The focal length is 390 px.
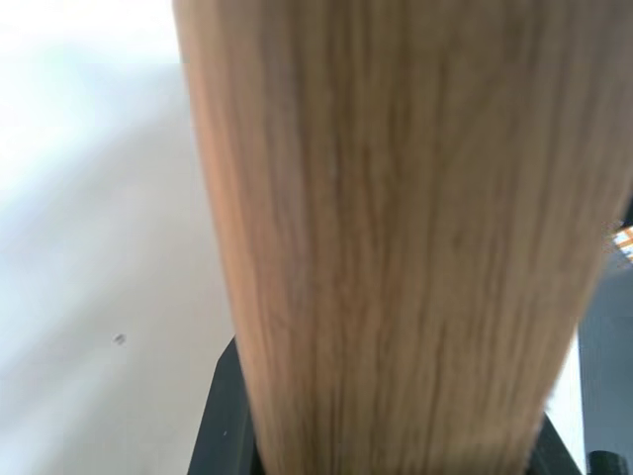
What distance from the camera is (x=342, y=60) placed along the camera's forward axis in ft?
0.12

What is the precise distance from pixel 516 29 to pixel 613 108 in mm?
14

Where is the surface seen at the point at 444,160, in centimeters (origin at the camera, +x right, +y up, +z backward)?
(1.3, 0.8, -4.0)

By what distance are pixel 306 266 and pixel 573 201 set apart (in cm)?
3.0

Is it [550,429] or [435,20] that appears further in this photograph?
[550,429]

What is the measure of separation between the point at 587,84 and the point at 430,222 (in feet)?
0.07

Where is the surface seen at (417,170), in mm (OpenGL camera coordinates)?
(11, 7, -41)

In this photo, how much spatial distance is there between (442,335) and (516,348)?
1.0 centimetres

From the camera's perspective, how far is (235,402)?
62mm

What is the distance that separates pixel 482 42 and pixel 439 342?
0.110ft

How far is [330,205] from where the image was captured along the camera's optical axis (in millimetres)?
42

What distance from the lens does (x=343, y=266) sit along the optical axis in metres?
0.04

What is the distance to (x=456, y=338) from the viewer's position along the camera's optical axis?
0.05m

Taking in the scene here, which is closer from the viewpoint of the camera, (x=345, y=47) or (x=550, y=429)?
(x=345, y=47)

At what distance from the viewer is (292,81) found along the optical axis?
0.04 m

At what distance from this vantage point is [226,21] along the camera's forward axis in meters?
0.04

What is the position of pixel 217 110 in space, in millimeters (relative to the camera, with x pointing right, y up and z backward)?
(-11, 14, -43)

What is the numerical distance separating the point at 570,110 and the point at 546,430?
0.166 feet

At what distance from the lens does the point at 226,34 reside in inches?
1.50

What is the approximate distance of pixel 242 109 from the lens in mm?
41

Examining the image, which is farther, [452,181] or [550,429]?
[550,429]
